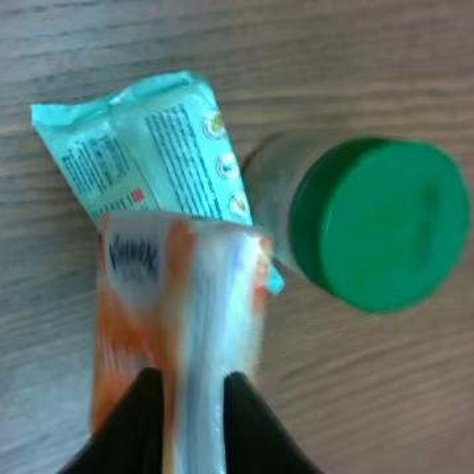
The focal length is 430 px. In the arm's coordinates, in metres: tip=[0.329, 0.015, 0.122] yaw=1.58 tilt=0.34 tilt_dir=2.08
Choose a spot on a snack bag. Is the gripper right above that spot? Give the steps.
Snack bag: at (206, 278)
Spot straight below the gripper: (121, 240)
Gap right in the image ≈ 0.002 m
Gap up in the image ≈ 0.027 m (as if seen from straight overhead; perspective puts the point's pixel below the landing spot)
Image right, in the arm's axes = (cos(yaw), sin(yaw)) = (cos(1.58), sin(1.58)) = (-0.009, 1.000)
Image up, in the arm's axes = (-sin(yaw), cos(yaw)) = (-1.000, -0.009)
Move = gap right × image right + gap up × image up = 0.002 × (-0.009, 1.000) + 0.027 × (-1.000, -0.009) = (-0.027, 0.002) m
New position = tip + move = (0.329, 0.015) + (-0.027, 0.002) = (0.302, 0.017) m
Distance to move = √((-0.027)² + 0.002²) = 0.027 m
Lined up (within 0.02 m)? 0.027 ≥ 0.02, so no
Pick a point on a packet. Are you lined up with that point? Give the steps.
Packet: at (138, 144)
Spot straight below the gripper: (121, 240)
Gap right in the image ≈ 0.006 m
Gap up in the image ≈ 0.048 m
Image right, in the arm's axes = (cos(yaw), sin(yaw)) = (cos(1.58), sin(1.58)) = (-0.009, 1.000)
Image up, in the arm's axes = (-sin(yaw), cos(yaw)) = (-1.000, -0.009)
Move = gap right × image right + gap up × image up = 0.006 × (-0.009, 1.000) + 0.048 × (-1.000, -0.009) = (-0.048, 0.006) m
New position = tip + move = (0.329, 0.015) + (-0.048, 0.006) = (0.281, 0.021) m
Distance to move = √((-0.048)² + 0.006²) = 0.048 m
Lined up (within 0.02 m)? 0.048 ≥ 0.02, so no
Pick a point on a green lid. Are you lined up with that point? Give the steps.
Green lid: at (381, 206)
Spot straight below the gripper: (121, 240)
Gap right in the image ≈ 0.081 m
Gap up in the image ≈ 0.029 m
Image right, in the arm's axes = (cos(yaw), sin(yaw)) = (cos(1.58), sin(1.58)) = (-0.009, 1.000)
Image up, in the arm's axes = (-sin(yaw), cos(yaw)) = (-1.000, -0.009)
Move = gap right × image right + gap up × image up = 0.081 × (-0.009, 1.000) + 0.029 × (-1.000, -0.009) = (-0.030, 0.081) m
New position = tip + move = (0.329, 0.015) + (-0.030, 0.081) = (0.299, 0.096) m
Distance to move = √((-0.030)² + 0.081²) = 0.086 m
Lined up (within 0.02 m)? 0.086 ≥ 0.02, so no
